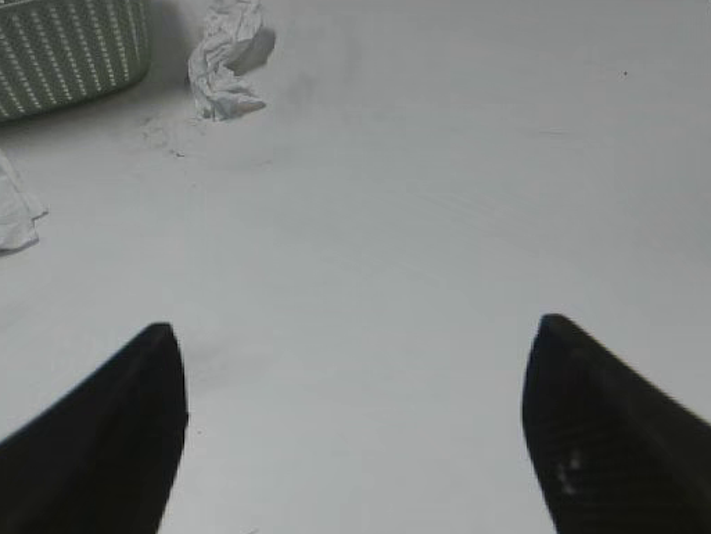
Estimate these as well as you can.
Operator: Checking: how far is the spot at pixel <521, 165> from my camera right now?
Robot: ~0.442 m
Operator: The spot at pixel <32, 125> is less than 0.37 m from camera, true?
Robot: No
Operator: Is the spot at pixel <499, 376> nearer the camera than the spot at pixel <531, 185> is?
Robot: Yes
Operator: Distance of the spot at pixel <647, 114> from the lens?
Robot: ~0.470 m
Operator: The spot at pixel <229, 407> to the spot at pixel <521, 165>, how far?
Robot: ~0.240 m
